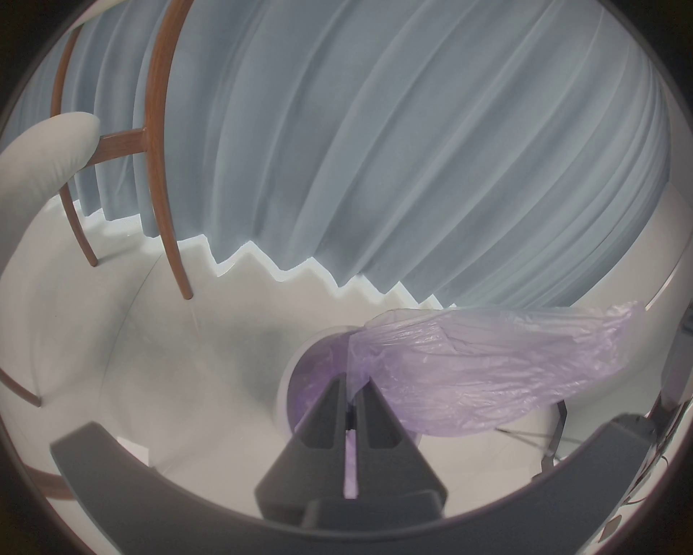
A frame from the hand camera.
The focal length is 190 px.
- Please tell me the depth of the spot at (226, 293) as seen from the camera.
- 45.3 cm
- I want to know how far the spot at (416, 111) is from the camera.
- 29.3 cm
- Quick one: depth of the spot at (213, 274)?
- 46.1 cm
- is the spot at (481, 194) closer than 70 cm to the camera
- yes
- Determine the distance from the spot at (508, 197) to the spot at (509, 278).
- 45.5 cm
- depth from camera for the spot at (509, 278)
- 70.8 cm
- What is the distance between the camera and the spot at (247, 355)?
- 39.1 cm
